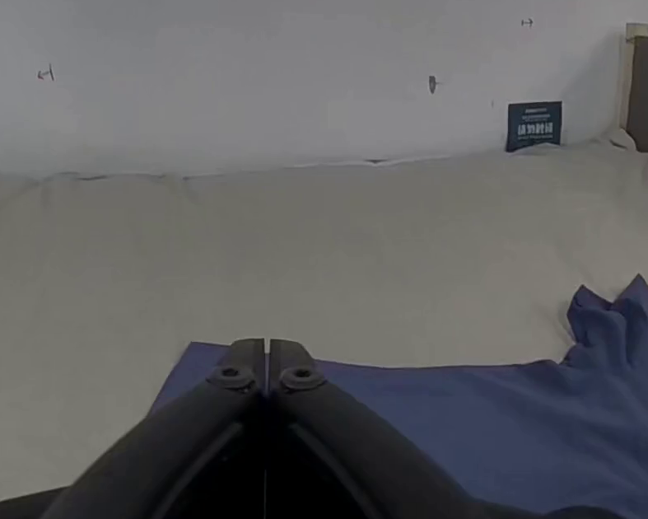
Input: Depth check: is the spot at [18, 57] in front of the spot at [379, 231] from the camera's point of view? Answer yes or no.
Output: No.
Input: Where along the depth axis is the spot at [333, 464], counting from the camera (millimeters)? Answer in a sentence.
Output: Relative to the camera, the spot at [333, 464] sits at a depth of 75 mm.
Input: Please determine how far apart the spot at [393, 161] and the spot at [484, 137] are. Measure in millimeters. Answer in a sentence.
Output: As the crow flies, the spot at [393, 161] to the spot at [484, 137] is 262 mm.
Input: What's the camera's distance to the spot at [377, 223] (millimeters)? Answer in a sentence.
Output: From the lens, the spot at [377, 223] is about 817 mm away.
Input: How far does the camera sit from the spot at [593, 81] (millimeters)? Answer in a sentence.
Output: From the viewpoint of this photo, the spot at [593, 81] is 1142 mm away.
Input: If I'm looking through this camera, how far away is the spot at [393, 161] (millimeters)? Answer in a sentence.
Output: The spot at [393, 161] lies at roughly 1190 mm from the camera.
